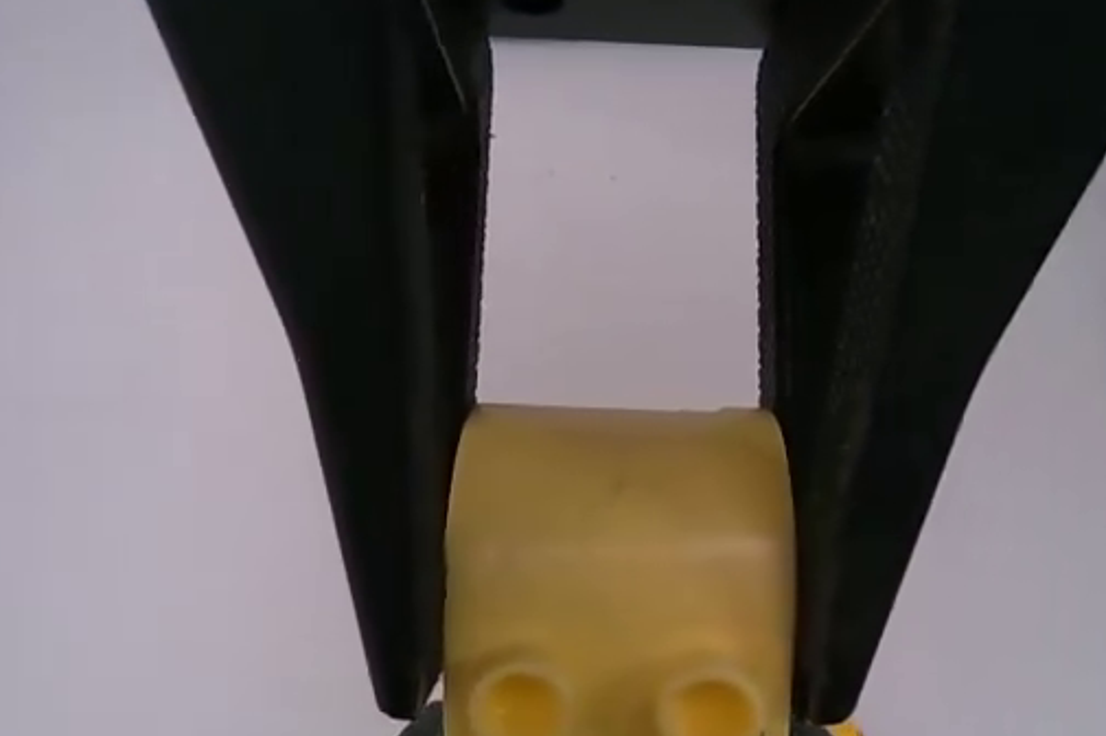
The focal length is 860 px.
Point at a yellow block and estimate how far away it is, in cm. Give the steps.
Pixel: (620, 653)
Opposite edges: (445, 666), (791, 672)
Apparent size = √((791 - 445)² + (672 - 666)²) = 346 px
True size ≈ 3.2 cm
Distance from the camera = focal length × true size / apparent size = 860 × 3.2 / 346 = 8.0 cm
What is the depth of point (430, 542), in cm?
7.0
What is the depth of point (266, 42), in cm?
5.1
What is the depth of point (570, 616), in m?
0.077
